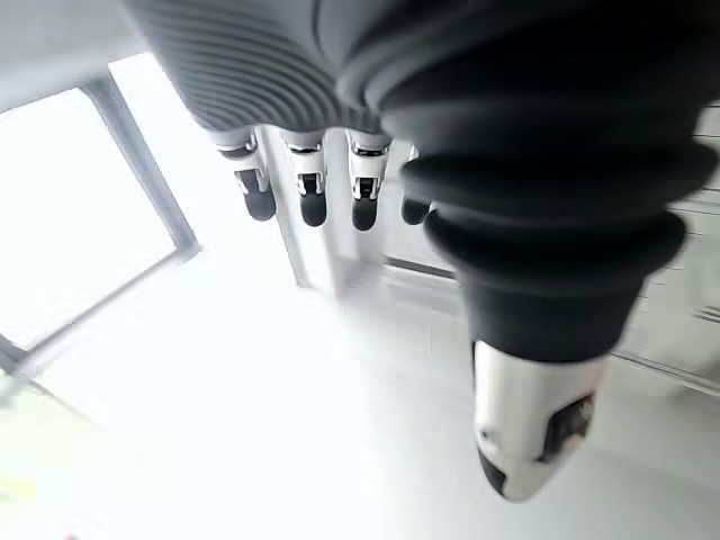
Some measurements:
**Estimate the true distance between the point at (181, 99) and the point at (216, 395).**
152.0 centimetres

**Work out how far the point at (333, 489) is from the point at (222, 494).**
37.7 centimetres

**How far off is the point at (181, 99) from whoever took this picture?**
7.9 centimetres

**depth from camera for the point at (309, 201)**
18.2 centimetres

